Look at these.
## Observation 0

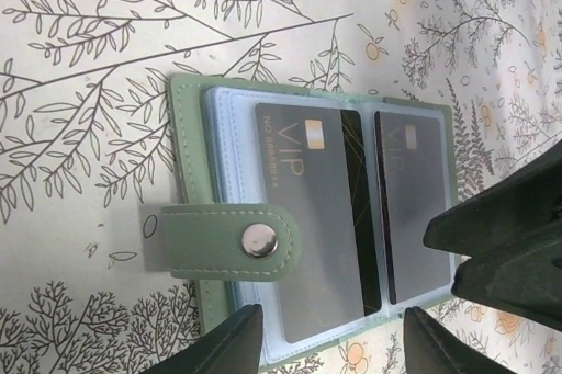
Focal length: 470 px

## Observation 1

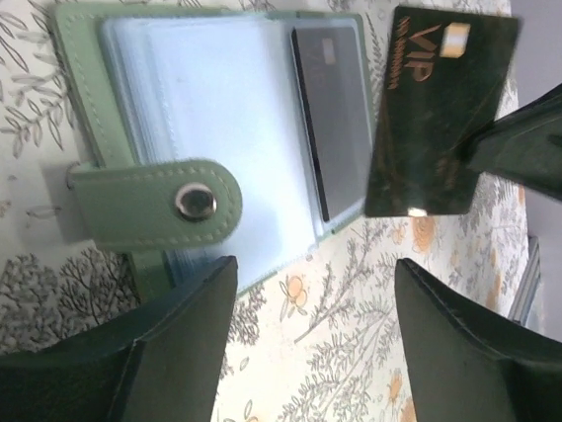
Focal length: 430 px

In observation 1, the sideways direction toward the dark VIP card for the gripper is right.
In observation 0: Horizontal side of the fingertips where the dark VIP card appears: right
